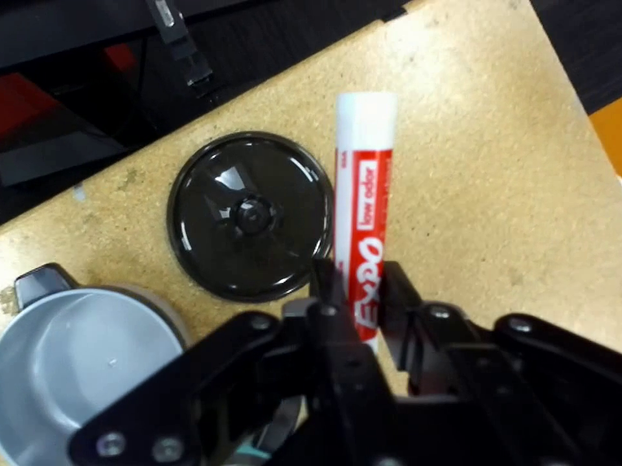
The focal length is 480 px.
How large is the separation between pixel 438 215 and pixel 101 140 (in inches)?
33.12

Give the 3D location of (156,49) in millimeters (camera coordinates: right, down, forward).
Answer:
(-350, -416, 1052)

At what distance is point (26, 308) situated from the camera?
27.1 cm

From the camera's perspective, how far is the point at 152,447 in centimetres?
8.1

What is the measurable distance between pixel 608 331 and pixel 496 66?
21.9 cm

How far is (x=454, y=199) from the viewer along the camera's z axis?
36.7cm

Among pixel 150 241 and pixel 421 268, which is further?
pixel 421 268

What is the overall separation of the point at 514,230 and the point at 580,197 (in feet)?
0.184

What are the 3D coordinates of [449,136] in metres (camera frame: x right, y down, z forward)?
(0.103, -0.072, 0.365)

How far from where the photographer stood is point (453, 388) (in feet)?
0.340

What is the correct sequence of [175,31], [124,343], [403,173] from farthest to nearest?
[403,173] > [124,343] > [175,31]

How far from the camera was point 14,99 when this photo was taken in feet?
3.328

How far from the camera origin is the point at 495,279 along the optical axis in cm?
37.3

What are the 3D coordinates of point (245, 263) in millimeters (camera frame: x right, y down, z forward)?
(-48, 22, 341)

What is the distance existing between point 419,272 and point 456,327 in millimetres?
247

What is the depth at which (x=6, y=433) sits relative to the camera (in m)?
0.285

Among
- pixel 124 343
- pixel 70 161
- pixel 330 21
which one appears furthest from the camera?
pixel 330 21

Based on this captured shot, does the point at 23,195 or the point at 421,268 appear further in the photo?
the point at 23,195

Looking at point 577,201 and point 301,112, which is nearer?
point 301,112

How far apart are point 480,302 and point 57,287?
0.298 metres

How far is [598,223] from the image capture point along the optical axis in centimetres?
38.0

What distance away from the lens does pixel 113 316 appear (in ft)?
1.074

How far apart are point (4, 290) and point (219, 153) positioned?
0.184 meters
